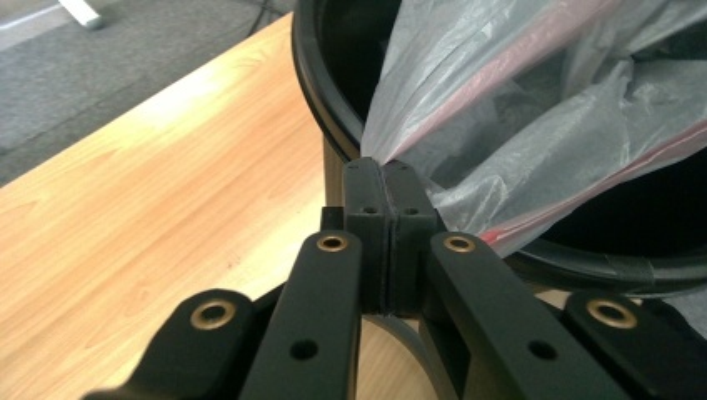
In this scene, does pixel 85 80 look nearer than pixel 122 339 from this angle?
No

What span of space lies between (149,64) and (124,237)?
114.4 cm

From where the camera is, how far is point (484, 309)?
5.9 centimetres

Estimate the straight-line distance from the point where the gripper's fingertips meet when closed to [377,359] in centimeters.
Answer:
27.6

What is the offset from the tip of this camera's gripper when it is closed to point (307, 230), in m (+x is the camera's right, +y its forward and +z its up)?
(-0.059, 0.284, -0.028)

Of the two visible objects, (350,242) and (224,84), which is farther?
(224,84)

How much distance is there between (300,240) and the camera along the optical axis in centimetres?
39.1

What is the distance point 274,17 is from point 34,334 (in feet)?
4.601

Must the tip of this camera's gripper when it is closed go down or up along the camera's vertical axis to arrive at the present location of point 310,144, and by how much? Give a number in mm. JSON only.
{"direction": "up", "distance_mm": 75}

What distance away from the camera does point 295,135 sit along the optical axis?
17.79 inches

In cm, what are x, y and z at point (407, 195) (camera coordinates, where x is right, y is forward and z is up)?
(1.5, 9.7, 0.1)

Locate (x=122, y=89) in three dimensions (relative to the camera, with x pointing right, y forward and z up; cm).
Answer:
(-77.5, 121.1, 37.3)

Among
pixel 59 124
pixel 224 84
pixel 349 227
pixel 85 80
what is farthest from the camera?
pixel 85 80

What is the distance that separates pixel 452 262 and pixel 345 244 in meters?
0.023

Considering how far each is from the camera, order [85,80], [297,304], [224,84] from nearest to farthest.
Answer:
[297,304] → [224,84] → [85,80]

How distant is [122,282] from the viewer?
0.353 metres

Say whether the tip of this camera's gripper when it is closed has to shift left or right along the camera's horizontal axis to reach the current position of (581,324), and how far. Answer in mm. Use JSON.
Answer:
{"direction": "right", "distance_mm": 26}

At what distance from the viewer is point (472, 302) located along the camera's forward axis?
0.060 m

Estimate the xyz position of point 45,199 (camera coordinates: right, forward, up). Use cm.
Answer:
(-32.8, 38.3, 0.0)

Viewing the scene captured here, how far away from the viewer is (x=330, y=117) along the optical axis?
0.144 metres

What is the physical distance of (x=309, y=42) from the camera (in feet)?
0.523

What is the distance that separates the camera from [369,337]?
1.161 ft

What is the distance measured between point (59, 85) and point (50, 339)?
4.004 feet

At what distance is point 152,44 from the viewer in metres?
1.312

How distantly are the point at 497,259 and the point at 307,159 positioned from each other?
37.9 centimetres

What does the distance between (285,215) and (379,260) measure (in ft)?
1.066

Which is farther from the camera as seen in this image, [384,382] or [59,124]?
[59,124]
